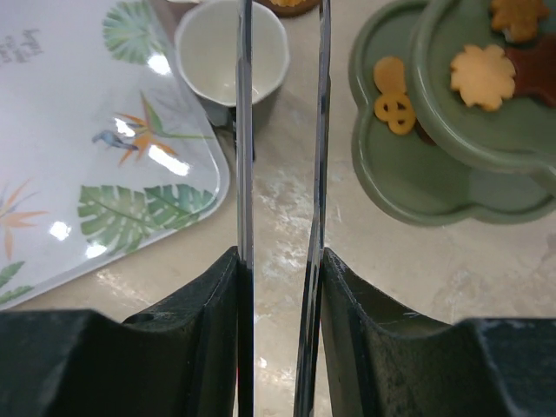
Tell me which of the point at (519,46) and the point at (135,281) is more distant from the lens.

the point at (135,281)

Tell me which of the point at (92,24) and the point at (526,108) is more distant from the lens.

the point at (92,24)

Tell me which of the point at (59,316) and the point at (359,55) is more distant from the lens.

the point at (359,55)

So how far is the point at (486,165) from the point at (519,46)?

8.8 centimeters

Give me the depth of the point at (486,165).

22.7 centimeters

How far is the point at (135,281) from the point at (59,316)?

33.3 centimeters

